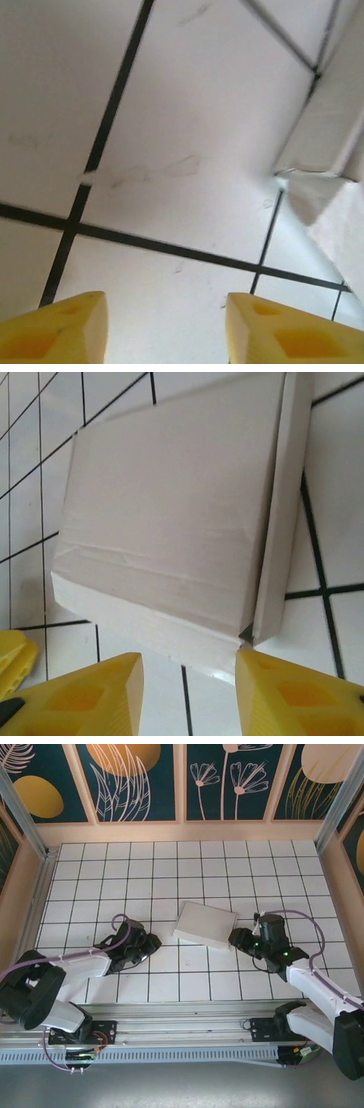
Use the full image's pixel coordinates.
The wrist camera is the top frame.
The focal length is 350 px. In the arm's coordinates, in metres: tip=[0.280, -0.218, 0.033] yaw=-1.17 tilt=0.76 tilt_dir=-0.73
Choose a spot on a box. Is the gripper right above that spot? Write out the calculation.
Box: pixel (354, 136)
Going straight down, the gripper lands at: (113, 277)
Offset right in the image ≈ 0.098 m
Offset up in the image ≈ 0.044 m
Image right, in the arm's axes = (cos(yaw), sin(yaw)) = (cos(-1.17), sin(-1.17)) = (0.390, -0.921)
Image up, in the arm's axes = (-sin(yaw), cos(yaw)) = (0.921, 0.390)
Move = offset right · image right + offset up · image up = 0.098 · (0.390, -0.921) + 0.044 · (0.921, 0.390) = (0.079, -0.073) m
Goal = tip + move = (0.280, -0.218) + (0.079, -0.073) = (0.359, -0.291) m
Length of the move = √(0.079² + (-0.073)²) = 0.108 m
Lined up (within 0.02 m)? 0.108 ≥ 0.02, so no
